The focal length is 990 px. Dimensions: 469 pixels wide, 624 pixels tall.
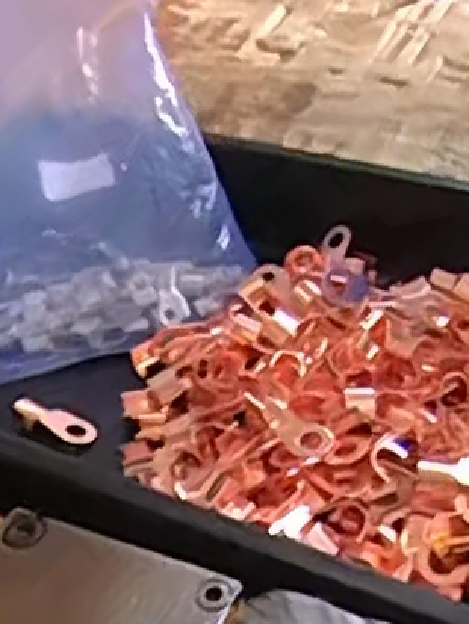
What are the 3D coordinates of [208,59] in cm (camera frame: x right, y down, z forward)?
(-2.1, -20.0, 80.5)

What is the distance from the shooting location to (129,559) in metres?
0.312

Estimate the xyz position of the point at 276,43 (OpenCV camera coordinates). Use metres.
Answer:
(0.034, -0.219, 0.827)

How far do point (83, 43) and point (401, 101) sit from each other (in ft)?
0.782

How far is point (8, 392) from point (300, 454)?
17.2cm

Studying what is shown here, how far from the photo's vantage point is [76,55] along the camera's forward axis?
23.46 inches

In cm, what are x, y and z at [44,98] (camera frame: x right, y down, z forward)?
(-11.1, -12.4, 59.5)

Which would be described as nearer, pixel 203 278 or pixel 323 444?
pixel 323 444

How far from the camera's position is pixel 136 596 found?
0.302 metres

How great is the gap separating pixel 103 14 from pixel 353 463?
0.332m

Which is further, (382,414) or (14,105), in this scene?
(14,105)

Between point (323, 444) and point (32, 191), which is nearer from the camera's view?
point (323, 444)

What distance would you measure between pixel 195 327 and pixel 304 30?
0.419 metres

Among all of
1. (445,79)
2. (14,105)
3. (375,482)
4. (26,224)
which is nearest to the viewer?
(375,482)

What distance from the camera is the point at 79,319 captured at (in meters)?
0.518

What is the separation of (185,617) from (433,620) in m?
0.078

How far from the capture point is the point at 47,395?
493 mm

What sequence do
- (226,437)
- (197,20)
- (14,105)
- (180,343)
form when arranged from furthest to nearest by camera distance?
(197,20)
(14,105)
(180,343)
(226,437)

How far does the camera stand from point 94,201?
544mm

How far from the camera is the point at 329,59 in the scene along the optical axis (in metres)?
0.796

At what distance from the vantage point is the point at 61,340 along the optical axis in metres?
0.513

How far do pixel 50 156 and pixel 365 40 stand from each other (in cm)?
35.9

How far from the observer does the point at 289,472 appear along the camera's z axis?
0.406 m
